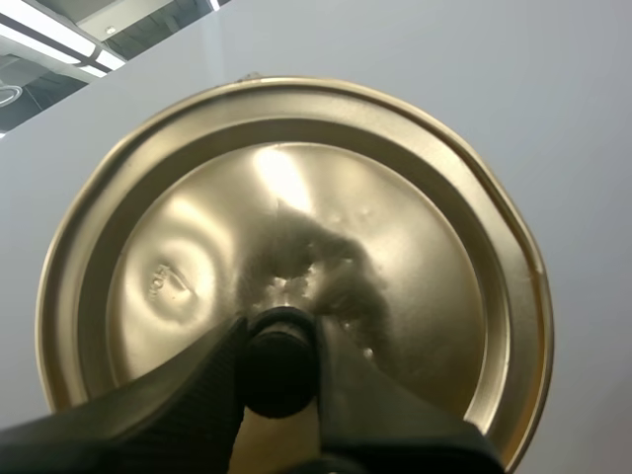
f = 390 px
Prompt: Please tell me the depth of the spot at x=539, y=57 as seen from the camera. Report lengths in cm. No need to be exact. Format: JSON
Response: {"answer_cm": 39}

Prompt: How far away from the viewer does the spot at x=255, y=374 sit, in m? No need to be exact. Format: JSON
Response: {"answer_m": 0.11}

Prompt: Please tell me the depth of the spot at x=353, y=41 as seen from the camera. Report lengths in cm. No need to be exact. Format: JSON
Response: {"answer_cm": 40}

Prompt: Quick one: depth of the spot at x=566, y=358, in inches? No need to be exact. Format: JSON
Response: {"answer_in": 16}

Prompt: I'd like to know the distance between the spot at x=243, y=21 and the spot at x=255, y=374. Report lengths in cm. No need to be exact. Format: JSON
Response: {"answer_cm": 41}

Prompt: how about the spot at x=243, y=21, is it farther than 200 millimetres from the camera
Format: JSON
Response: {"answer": true}

